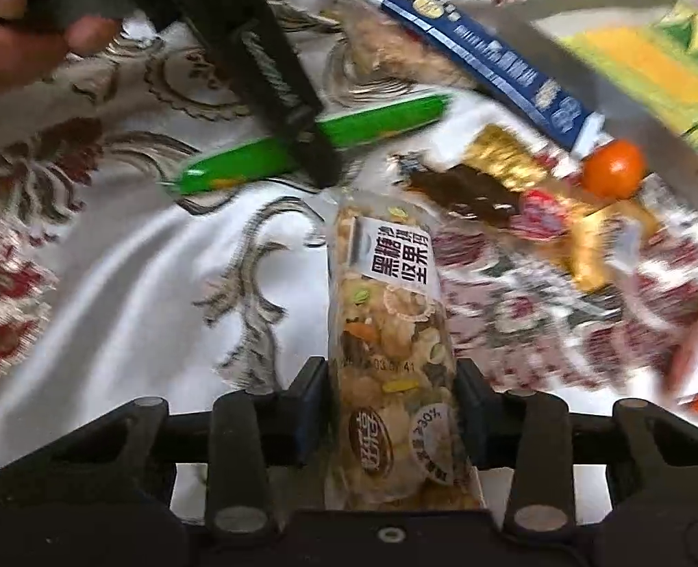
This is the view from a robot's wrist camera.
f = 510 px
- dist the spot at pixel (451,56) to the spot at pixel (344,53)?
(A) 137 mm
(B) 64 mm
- (B)
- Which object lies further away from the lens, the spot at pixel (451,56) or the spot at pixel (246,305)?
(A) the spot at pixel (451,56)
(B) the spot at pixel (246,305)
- (A)
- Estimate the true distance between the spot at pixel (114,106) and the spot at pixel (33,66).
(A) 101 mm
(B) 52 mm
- (A)
